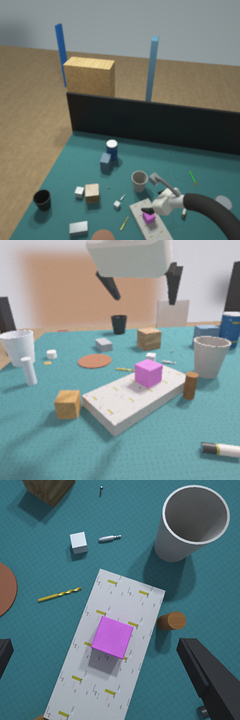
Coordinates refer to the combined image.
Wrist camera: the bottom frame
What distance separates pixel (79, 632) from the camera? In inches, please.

11.1 in

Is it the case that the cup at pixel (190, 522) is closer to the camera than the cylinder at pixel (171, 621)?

no

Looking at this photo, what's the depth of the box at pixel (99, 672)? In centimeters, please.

27.4 cm

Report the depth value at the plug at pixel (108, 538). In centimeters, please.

33.1 cm

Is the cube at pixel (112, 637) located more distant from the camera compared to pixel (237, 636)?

no

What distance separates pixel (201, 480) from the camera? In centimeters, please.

37.2 cm

